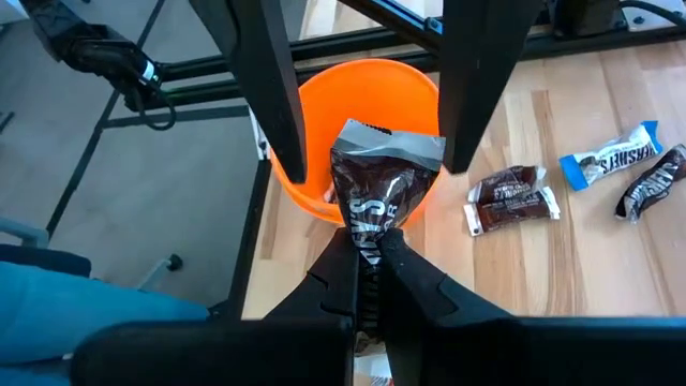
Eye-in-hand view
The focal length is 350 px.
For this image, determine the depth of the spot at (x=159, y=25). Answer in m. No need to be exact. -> 2.3
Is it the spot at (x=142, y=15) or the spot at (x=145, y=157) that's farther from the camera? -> spot at (x=142, y=15)
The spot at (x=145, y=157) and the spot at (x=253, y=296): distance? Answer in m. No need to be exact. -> 1.7
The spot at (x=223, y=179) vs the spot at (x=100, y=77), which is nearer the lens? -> spot at (x=223, y=179)
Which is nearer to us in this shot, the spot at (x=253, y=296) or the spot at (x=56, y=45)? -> spot at (x=253, y=296)
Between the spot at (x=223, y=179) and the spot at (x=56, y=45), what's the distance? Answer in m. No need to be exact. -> 1.1
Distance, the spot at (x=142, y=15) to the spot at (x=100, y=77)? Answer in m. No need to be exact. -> 0.5
